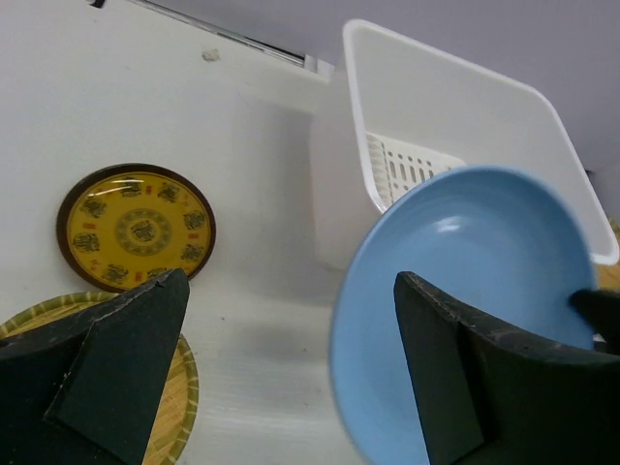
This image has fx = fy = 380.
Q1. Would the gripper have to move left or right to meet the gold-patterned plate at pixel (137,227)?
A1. Compared with the jaws, the gold-patterned plate at pixel (137,227) is off to the left.

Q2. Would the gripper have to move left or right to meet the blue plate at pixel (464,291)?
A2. Compared with the jaws, the blue plate at pixel (464,291) is off to the right.

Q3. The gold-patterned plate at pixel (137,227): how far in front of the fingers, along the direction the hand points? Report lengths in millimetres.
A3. Projected onto the approach axis, the distance from the fingertips to the gold-patterned plate at pixel (137,227) comes to 176 mm.

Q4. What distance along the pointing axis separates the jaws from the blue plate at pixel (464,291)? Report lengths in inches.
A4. The gripper's remaining advance to be level with the blue plate at pixel (464,291) is 1.9 in.

